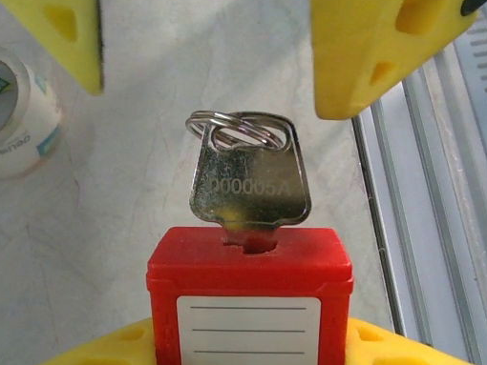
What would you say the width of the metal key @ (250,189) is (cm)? 2.2 cm
